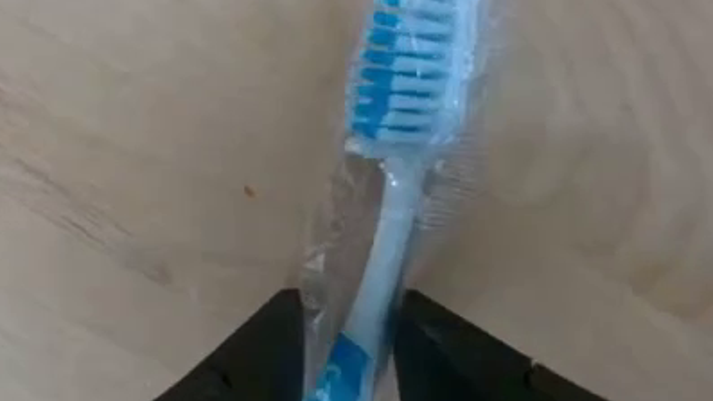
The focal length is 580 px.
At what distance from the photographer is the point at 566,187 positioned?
4.31 inches

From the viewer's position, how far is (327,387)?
101 mm

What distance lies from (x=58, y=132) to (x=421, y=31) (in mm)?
65

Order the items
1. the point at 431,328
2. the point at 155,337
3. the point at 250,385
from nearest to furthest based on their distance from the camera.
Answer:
1. the point at 250,385
2. the point at 431,328
3. the point at 155,337

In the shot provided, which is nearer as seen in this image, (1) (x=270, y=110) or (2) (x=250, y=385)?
(2) (x=250, y=385)

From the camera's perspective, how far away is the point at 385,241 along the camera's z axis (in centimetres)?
9.8

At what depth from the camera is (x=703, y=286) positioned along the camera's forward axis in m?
0.116

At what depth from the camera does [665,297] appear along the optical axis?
0.381ft

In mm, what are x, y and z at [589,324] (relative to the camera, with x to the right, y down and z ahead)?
(44, 24, 116)

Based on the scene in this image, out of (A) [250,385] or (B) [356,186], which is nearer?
(A) [250,385]

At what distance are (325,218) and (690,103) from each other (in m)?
0.066

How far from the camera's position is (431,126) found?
9.5cm

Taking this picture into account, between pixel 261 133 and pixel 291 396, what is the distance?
0.047 m

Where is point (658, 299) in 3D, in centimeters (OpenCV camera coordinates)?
(5.6, 1.9, 11.6)

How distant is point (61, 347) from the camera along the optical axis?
10.9 centimetres

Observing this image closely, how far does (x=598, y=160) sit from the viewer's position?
109 millimetres

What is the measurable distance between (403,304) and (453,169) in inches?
1.03

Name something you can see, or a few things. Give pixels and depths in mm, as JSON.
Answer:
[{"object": "wrapped blue-and-white toothbrush", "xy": [392, 180], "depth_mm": 96}]
